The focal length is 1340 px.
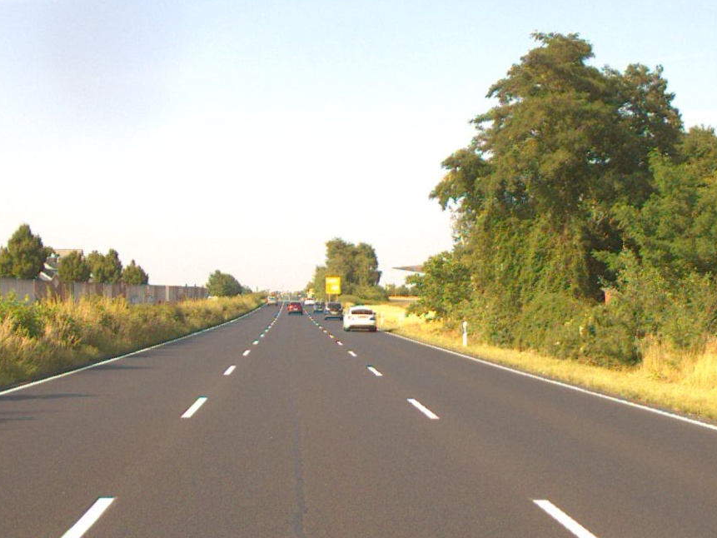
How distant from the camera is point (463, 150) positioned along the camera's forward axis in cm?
5418

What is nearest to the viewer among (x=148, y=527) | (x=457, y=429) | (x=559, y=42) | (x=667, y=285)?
(x=148, y=527)

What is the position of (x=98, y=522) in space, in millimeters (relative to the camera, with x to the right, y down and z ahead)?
(-1851, 1719, 9498)

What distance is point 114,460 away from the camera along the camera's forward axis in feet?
43.5

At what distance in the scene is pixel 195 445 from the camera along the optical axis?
14520mm

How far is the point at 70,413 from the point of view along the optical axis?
751 inches

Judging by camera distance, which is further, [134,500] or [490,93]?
[490,93]

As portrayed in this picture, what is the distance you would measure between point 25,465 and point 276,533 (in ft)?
15.0

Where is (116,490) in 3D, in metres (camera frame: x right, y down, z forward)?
(-2.03, 1.76, 11.13)

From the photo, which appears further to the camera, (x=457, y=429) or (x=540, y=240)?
(x=540, y=240)

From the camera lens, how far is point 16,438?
15393 millimetres

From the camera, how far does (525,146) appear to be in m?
56.0

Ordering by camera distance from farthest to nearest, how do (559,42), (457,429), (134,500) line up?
(559,42)
(457,429)
(134,500)

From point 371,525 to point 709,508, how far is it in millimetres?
2811

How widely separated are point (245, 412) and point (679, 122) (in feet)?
166

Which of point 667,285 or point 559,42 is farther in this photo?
point 559,42

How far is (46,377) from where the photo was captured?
2837 centimetres

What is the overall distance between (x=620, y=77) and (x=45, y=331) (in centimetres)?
3357

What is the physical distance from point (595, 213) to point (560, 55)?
20.7ft

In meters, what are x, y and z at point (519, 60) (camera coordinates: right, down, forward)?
(6.01, -7.43, 50.65)

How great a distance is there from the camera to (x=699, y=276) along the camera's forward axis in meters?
46.0

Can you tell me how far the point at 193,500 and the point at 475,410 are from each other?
9.90m

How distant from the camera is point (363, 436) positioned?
15.9m
